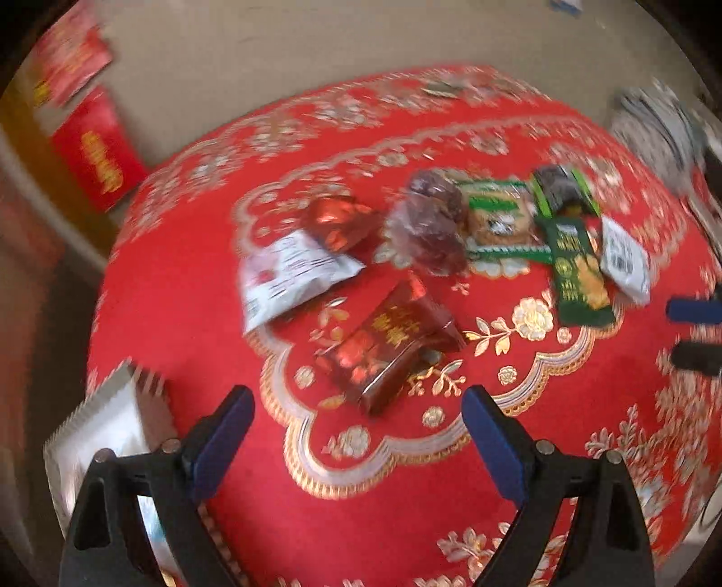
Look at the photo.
distance from the dark red foil packet at (390,345) to the red tablecloth at (180,294)?
A. 0.313m
B. 0.188m
B
what is distance between the spot at (155,171) and the spot at (182,368)
A. 0.043m
B. 0.451m
C. 0.206m
D. 0.094m
B
From where the camera stands, is the dark red foil packet at (390,345) or the red tablecloth at (180,294) closer?
A. the dark red foil packet
B. the red tablecloth
A
At what distance from the camera does the spot at (315,323) appear?
A. 0.765m
B. 0.362m
C. 0.171m
D. 1.618m
C
Depth to the spot at (467,191), please.
A. 0.309m
B. 0.102m
C. 0.177m
C
